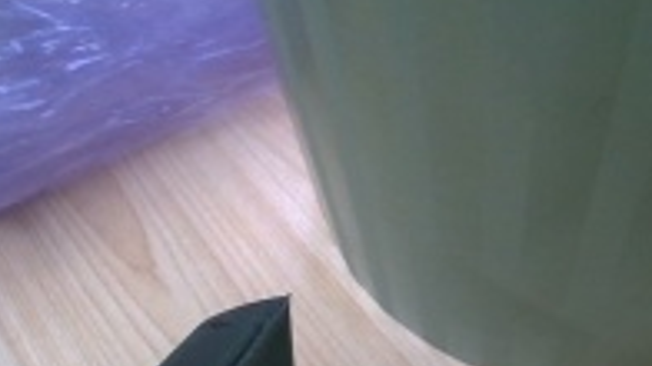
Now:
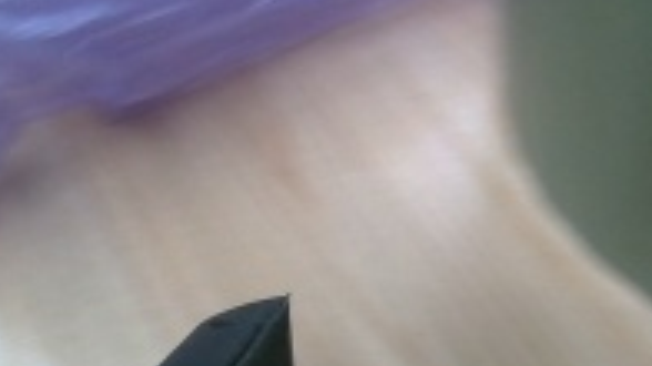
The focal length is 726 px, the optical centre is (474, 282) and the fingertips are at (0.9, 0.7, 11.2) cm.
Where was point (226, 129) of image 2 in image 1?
[85, 227]
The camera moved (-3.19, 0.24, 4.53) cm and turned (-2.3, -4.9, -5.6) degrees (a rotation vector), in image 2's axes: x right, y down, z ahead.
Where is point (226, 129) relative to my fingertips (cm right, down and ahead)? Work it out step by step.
In image 1: (85, 227)
Lens distortion: small
With the camera's turn undone = (85, 227) rotated by (2.3, 4.9, 5.6) degrees = (168, 167)
Shift in x = 168 - 226 = -58 px
Pixels from centre = 168 - 474 = -306 px
Depth = (focal length × move right - pixels from centre × move ahead) / shift = (726 × (-3.19) - (-306) × 4.53) / (-58) = (-2315.94 - (-1386.18)) / (-58) = -929.76 / (-58) = 16.0 cm
Right of the camera = (x - centre x) × depth / focal length = (226 - 474) × 16.0 / 726 = -5.5 cm
Down from the camera = (y - centre y) × depth / focal length = (129 - 282) × 16.0 / 726 = -3.4 cm
From the fingertips = (right, down, depth) - fingertips = (-5.5, -3.4, 16.0) - (0.9, 0.7, 11.2) = (-6.4, -4.1, 4.8) cm
Between the fingers? no
